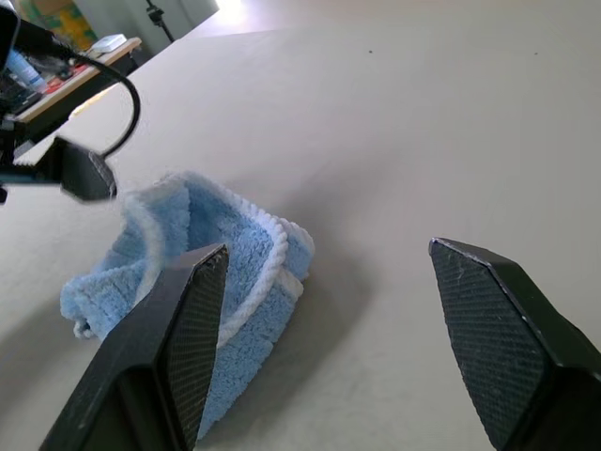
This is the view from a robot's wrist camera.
The camera is separated from the point at column 271, row 390 by 0.183 metres.
Ranking the point at column 20, row 27 and the point at column 185, row 366 by depth, the farther comes out as the point at column 20, row 27.
Along the camera's viewing axis, the point at column 288, row 227 is 0.196 metres out.
The picture puts the point at column 302, row 334 at a depth of 0.196 metres.
